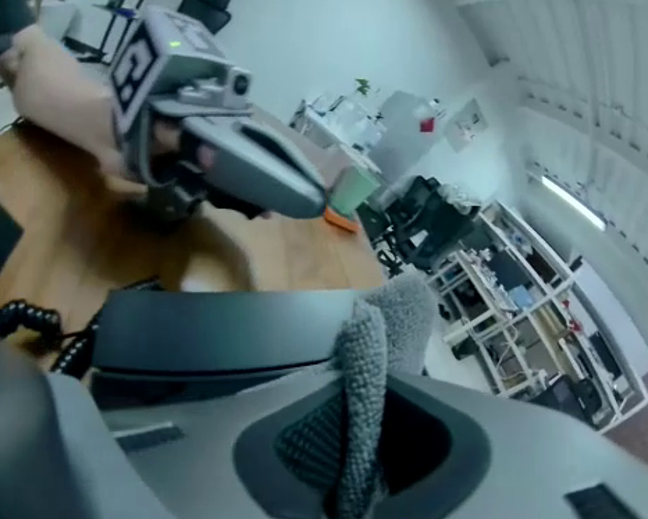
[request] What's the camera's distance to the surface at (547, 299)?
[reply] 168 cm, roughly.
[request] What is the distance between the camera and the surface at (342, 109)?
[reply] The surface at (342, 109) sits about 137 cm away.
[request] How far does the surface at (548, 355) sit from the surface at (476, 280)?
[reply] Around 153 cm.
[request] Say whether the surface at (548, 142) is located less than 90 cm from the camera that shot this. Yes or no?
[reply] No.
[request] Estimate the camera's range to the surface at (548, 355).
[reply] I'd say 159 cm.
